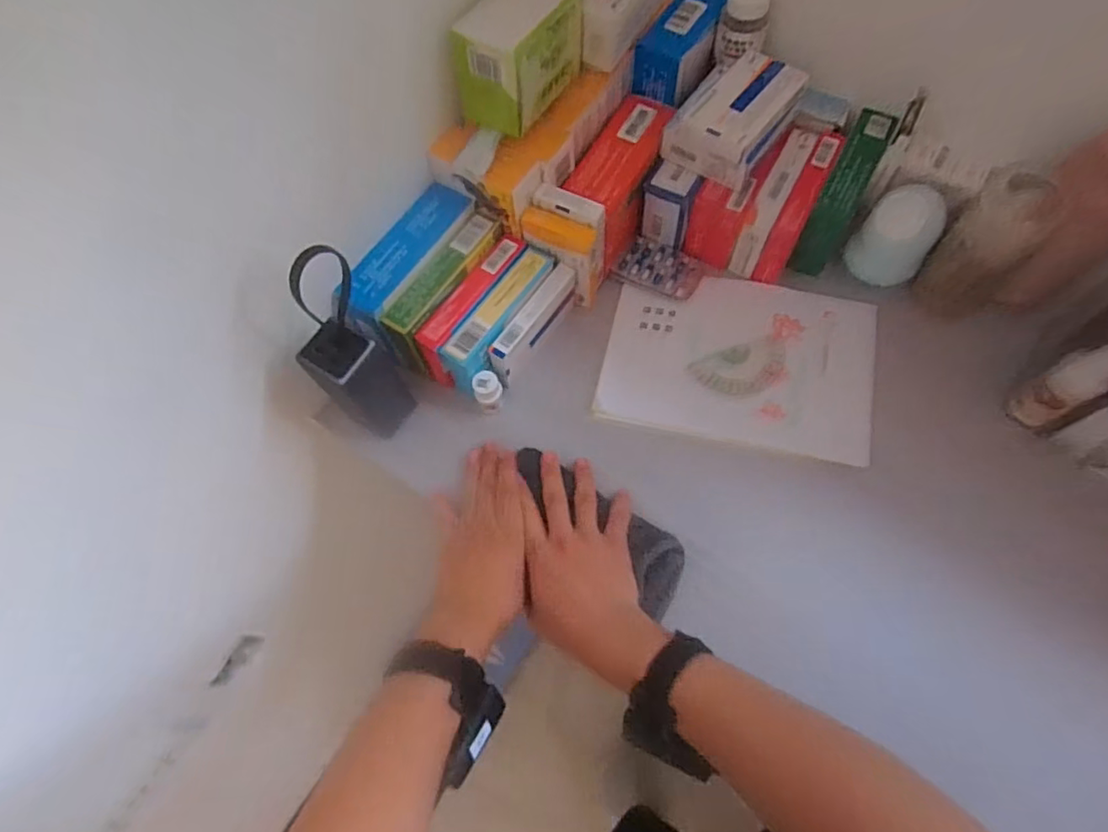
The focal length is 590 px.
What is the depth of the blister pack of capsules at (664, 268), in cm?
62.4
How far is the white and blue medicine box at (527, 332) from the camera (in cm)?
57.3
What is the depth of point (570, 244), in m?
0.55
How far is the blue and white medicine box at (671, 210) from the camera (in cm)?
60.9
